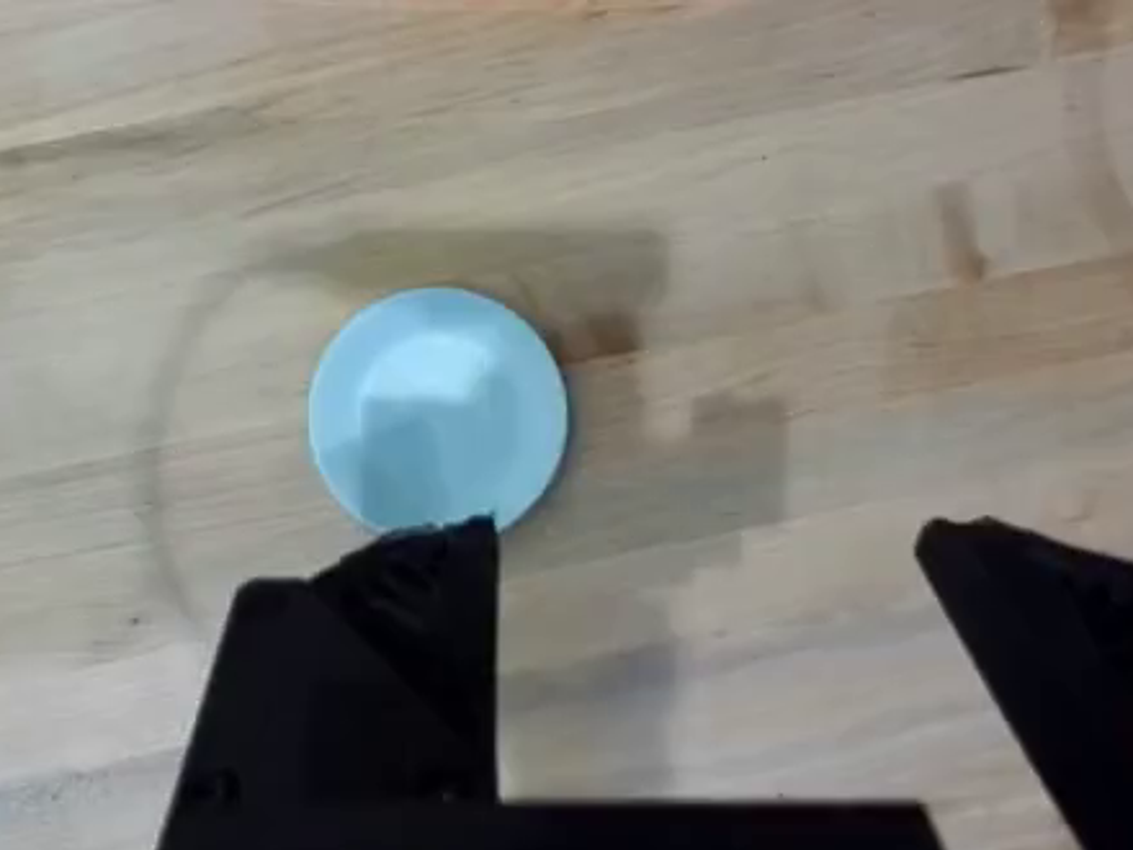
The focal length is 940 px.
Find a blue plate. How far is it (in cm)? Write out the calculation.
Pixel: (441, 410)
Edge pixels: (307, 412), (567, 407)
Apparent span = √((567 − 307)² + (412 − 407)²) = 260 px
Actual span ≈ 11.6 cm
Depth = focal length × actual span ÷ apparent span = 940 × 11.6 ÷ 260 = 41.9 cm
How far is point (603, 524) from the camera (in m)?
0.436
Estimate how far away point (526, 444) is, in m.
0.423
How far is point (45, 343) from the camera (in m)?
0.412
